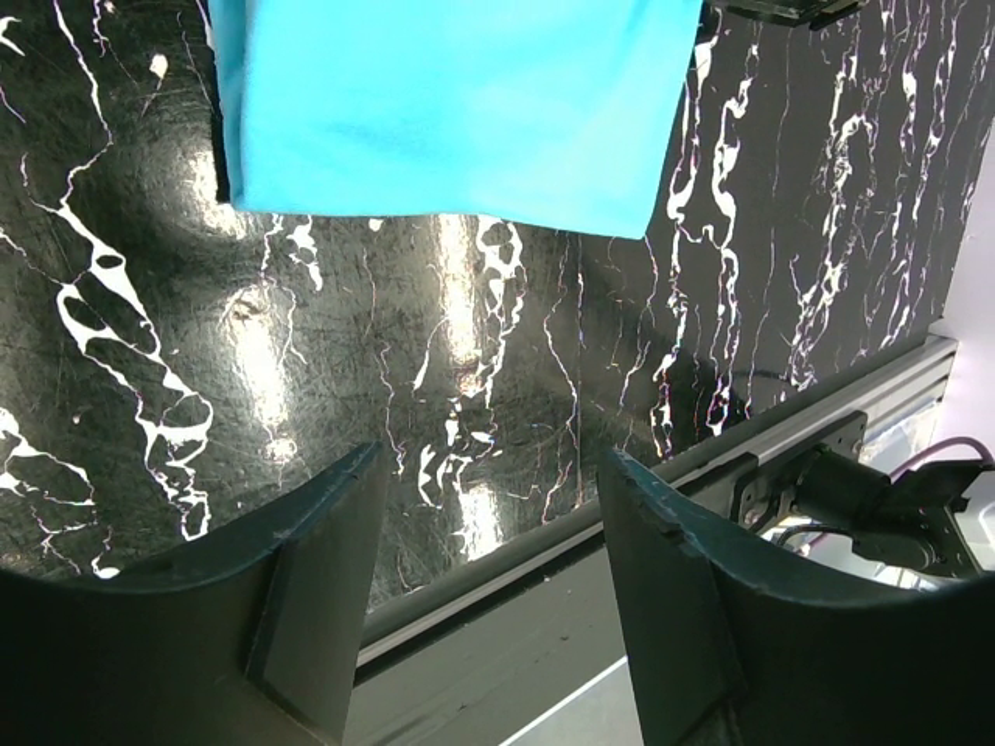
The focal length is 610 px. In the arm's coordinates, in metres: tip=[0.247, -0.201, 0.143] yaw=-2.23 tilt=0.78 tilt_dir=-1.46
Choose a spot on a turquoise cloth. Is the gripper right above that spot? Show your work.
Turquoise cloth: at (513, 109)
Spot straight below the gripper: (307, 332)
Gap right in the image ≈ 0.082 m
Gap up in the image ≈ 0.088 m
Image right, in the arm's axes = (cos(yaw), sin(yaw)) = (cos(-2.23), sin(-2.23)) = (-0.612, -0.790)
Image up, in the arm's axes = (-sin(yaw), cos(yaw)) = (0.790, -0.612)
Move = gap right · image right + gap up · image up = 0.082 · (-0.612, -0.790) + 0.088 · (0.790, -0.612) = (0.019, -0.119) m
Goal = tip + move = (0.247, -0.201) + (0.019, -0.119) = (0.266, -0.320) m
Distance to move = √(0.019² + (-0.119)²) = 0.121 m
Lined up (within 0.02 m)? 0.121 ≥ 0.02, so no
